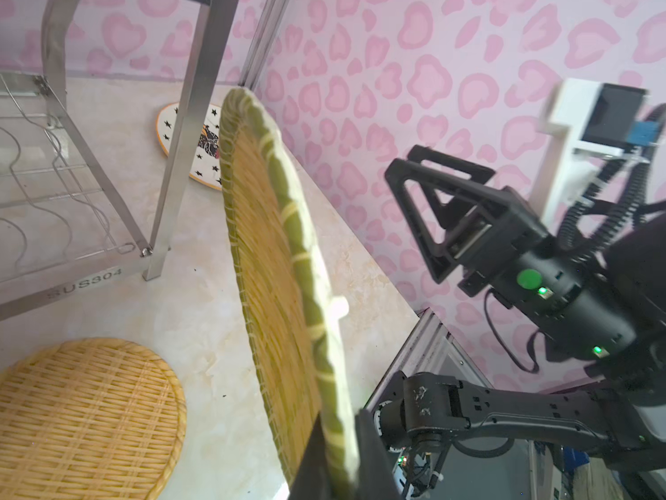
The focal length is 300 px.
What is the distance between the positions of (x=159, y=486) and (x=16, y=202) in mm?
354

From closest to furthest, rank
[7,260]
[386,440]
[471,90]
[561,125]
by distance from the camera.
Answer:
[561,125] < [7,260] < [386,440] < [471,90]

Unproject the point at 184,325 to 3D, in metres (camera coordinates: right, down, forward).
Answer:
(-0.199, 0.096, 0.408)

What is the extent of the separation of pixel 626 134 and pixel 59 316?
1.729ft

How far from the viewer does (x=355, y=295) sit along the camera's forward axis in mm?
618

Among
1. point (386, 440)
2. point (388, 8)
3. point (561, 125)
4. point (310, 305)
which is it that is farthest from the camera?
point (388, 8)

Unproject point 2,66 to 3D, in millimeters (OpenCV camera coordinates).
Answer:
(-507, -263, 482)

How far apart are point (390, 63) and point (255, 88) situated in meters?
0.398

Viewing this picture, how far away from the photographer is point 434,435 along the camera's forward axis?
373mm

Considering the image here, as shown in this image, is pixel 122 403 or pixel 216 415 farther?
pixel 216 415

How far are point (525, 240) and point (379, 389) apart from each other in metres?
0.423

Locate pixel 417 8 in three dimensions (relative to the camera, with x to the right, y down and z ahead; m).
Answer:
(0.159, -0.420, 0.560)

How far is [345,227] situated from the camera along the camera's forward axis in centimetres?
71.9

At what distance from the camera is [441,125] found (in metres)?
0.599

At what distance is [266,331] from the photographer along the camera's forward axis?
172 millimetres

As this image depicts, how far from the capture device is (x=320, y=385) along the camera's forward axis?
0.218ft

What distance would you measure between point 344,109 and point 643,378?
0.669m

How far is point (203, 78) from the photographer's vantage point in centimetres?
23.8

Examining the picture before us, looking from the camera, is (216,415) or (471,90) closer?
(216,415)

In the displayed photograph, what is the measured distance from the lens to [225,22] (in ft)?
0.703

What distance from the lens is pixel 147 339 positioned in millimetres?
378

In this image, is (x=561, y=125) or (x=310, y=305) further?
(x=561, y=125)

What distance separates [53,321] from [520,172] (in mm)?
720
